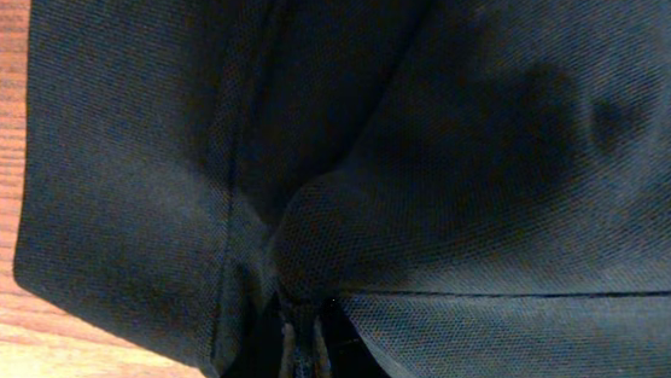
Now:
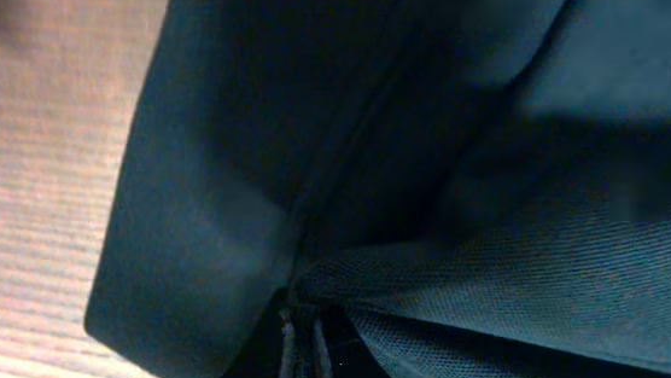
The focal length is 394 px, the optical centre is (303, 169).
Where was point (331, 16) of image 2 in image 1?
out of view
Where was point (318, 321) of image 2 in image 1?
on the gripper
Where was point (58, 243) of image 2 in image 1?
[1, 194]
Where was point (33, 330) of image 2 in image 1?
out of view
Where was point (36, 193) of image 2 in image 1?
out of view
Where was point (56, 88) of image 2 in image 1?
out of view
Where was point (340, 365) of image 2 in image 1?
on the gripper
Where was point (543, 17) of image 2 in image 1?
out of view
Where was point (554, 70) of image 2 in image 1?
out of view
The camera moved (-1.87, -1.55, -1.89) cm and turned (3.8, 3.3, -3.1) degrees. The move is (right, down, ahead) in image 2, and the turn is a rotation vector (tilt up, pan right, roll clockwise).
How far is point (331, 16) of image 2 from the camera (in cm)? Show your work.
In image 1: out of view, so can't triangulate
Estimated depth ≈ 11.4 cm
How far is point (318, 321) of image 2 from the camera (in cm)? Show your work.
In image 1: it moves with the camera, so can't triangulate
Estimated depth ≈ 7.6 cm
